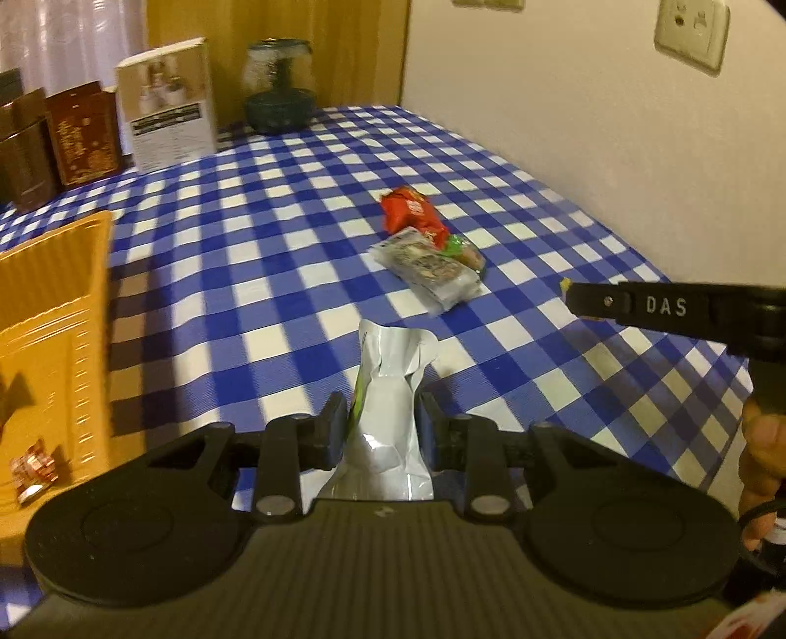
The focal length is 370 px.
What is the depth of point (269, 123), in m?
0.522
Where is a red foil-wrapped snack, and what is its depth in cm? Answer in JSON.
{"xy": [405, 207], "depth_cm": 32.5}
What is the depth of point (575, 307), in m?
0.191
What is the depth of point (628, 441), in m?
0.191
